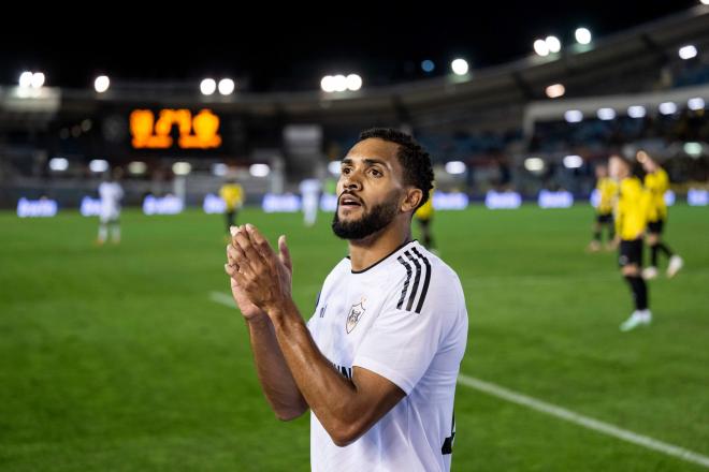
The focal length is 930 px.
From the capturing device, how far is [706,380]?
27.0 ft

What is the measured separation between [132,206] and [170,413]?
44883 millimetres

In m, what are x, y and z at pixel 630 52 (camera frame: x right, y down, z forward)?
(17.56, -11.74, 58.97)

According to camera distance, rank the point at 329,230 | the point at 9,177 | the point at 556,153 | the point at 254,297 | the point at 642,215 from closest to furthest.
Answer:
the point at 254,297
the point at 642,215
the point at 329,230
the point at 9,177
the point at 556,153

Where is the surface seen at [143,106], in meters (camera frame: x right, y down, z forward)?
(-11.94, -7.32, 52.34)

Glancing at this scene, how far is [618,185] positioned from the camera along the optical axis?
1171 cm

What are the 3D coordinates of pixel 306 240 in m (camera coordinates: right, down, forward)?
(-1.32, 0.13, 25.50)

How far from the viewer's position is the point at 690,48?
59406 mm

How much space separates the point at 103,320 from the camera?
1153 centimetres

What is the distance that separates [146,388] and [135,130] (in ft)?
144

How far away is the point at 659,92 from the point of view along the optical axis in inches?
2275

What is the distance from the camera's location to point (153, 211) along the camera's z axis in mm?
46938

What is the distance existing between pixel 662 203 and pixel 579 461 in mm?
11839

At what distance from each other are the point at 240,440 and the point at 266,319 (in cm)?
361

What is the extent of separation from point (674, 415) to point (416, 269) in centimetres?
490

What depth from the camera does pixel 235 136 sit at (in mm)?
52719

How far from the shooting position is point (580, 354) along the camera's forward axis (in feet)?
30.7

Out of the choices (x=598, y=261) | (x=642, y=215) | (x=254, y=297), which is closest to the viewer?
(x=254, y=297)

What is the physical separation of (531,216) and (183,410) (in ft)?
107

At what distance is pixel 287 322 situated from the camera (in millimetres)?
2701

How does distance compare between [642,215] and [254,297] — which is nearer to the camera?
[254,297]

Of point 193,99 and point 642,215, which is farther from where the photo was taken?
point 193,99

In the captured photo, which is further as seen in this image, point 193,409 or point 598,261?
point 598,261
